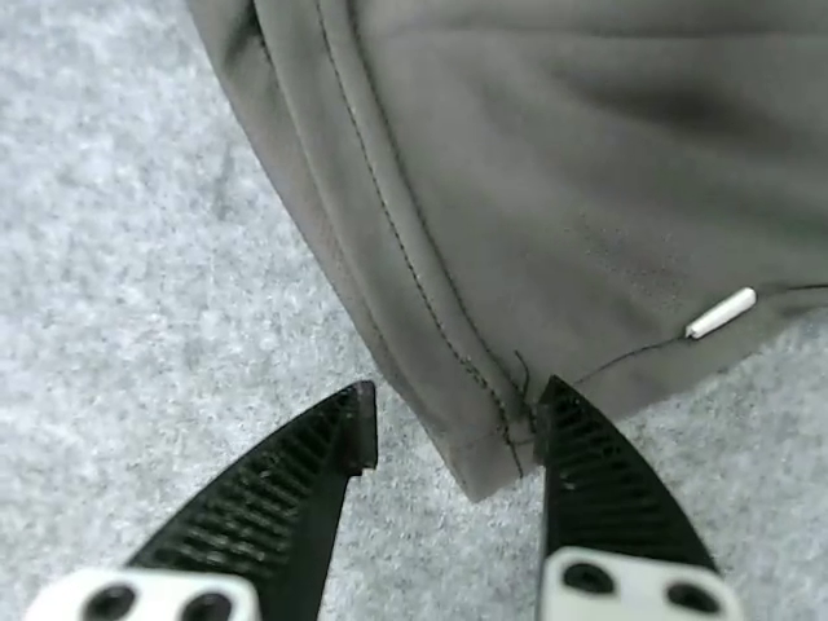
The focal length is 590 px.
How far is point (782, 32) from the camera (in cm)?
13.3
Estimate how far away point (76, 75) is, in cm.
13.0
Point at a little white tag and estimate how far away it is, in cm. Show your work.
Pixel: (721, 315)
Opposite edges: (684, 336), (755, 293)
Size in pixels = sqrt((755 - 684)**2 + (336 - 293)**2) = 83 px
Actual size ~ 2.0 cm
Distance = focal length * actual size / size in pixels = 590 * 2.0 / 83 = 14.2 cm
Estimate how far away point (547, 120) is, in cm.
13.5
